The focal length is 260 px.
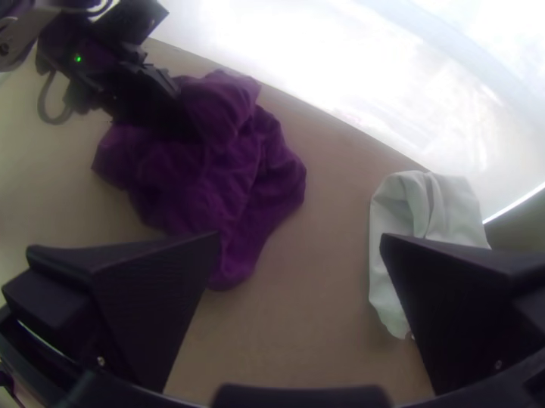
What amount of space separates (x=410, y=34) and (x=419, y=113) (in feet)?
0.70

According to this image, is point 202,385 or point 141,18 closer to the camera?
point 141,18

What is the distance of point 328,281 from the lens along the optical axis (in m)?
0.32

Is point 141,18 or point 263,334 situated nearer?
point 141,18

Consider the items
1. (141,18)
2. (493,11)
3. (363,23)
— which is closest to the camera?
(141,18)

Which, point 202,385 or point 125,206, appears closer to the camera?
point 202,385

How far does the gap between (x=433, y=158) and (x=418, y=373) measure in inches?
22.88

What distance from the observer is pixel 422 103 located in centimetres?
52.2

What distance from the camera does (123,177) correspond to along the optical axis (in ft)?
1.07

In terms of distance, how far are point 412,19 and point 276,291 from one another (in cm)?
55.9

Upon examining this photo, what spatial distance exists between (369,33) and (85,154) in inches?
24.26

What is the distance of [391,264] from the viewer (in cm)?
9.2

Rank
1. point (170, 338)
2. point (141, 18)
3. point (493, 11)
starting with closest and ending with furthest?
point (170, 338) < point (141, 18) < point (493, 11)

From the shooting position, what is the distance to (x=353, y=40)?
0.49 meters

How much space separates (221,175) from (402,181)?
25.2 cm

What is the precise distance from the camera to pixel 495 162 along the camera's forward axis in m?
0.51

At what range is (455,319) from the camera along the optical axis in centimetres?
5.2

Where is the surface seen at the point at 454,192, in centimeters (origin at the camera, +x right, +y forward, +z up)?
(29.3, 34.7, 1.1)

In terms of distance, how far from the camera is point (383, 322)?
0.29 metres

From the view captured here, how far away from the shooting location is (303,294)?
0.31 meters

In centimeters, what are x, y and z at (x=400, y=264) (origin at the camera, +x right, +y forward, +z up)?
(4.6, 8.5, -2.3)

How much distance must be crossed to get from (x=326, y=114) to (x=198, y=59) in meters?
0.28

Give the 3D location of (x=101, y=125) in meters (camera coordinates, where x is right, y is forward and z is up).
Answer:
(-0.298, 0.360, 0.121)
